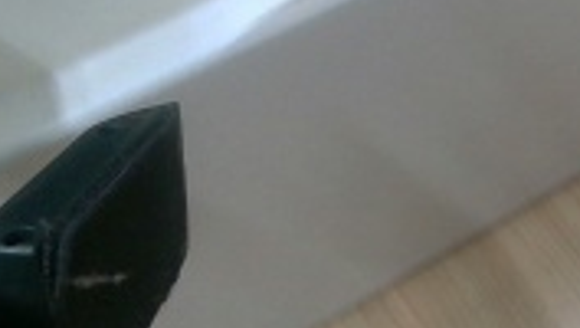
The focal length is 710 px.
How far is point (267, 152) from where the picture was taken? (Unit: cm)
19.6 cm from the camera.
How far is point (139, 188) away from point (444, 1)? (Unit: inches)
The distance is about 4.7 in.
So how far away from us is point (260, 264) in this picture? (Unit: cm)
About 23.0 cm from the camera.
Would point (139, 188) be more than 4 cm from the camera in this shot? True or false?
true
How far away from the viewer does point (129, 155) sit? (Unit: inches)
The depth is 3.4 in.
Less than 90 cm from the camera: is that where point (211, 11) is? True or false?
true
